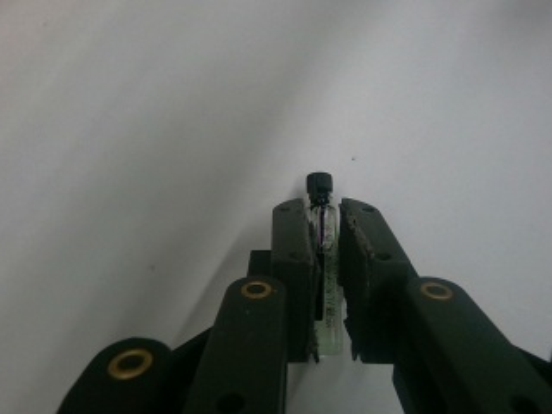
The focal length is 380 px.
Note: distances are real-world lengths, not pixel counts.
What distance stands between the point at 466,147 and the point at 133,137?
4.66 inches

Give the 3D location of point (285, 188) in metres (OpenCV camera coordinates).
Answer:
(0.003, -0.006, 0.126)

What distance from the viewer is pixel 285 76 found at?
5.57 inches

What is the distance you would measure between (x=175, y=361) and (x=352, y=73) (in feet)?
0.396

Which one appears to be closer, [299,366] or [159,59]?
[299,366]

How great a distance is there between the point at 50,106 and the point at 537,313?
0.177m

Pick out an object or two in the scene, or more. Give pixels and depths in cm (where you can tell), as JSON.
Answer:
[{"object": "tiny glass vial", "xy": [323, 259]}, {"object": "small black cap", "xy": [319, 183], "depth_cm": 9.8}]

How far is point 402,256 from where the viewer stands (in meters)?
0.077

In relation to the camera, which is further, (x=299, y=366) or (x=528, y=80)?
(x=528, y=80)

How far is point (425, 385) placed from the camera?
0.061 meters

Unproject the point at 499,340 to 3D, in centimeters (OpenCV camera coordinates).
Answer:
(3.5, 2.1, 5.7)

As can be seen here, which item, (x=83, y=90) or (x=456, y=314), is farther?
(x=83, y=90)

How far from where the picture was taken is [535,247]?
120mm

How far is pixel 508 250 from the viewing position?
4.71 inches

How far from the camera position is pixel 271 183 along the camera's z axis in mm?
127

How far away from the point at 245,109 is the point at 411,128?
0.061 m

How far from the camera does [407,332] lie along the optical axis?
68 millimetres

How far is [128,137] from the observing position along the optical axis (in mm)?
132
